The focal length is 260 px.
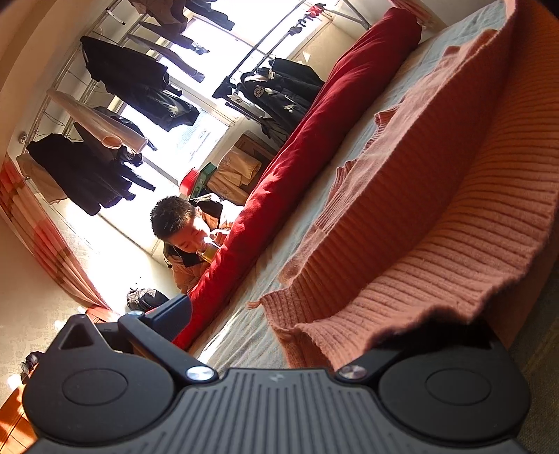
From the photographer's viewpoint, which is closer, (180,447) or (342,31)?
(180,447)

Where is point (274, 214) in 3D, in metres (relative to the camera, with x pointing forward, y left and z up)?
(0.682, 0.007, 0.055)

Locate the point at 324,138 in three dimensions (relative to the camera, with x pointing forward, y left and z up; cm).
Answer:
(65.3, -12.7, 25.8)

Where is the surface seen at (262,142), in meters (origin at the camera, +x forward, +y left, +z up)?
(1.944, 0.113, 0.723)

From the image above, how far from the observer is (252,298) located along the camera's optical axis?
0.55m

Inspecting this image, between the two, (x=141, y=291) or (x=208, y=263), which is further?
(x=141, y=291)

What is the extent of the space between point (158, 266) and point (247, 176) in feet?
4.76

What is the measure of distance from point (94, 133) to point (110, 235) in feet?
4.71

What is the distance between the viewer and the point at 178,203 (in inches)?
36.51

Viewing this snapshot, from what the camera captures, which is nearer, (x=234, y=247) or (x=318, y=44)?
(x=234, y=247)

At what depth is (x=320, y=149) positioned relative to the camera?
2.158ft

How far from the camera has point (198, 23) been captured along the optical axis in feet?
6.39

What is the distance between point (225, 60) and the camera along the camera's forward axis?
2.14m

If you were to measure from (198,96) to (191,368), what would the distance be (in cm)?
263.2

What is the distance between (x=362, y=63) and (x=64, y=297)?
79.15 inches

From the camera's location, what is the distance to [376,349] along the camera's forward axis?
7.0 cm

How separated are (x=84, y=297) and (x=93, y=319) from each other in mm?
198

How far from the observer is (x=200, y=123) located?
7.541 feet

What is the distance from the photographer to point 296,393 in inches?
2.11

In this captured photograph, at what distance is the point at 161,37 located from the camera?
164.4 cm

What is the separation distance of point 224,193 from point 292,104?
0.81 m

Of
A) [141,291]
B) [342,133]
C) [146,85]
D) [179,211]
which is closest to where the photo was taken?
[342,133]

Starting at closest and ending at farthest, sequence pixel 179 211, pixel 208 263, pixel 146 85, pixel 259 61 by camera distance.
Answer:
pixel 179 211, pixel 208 263, pixel 146 85, pixel 259 61
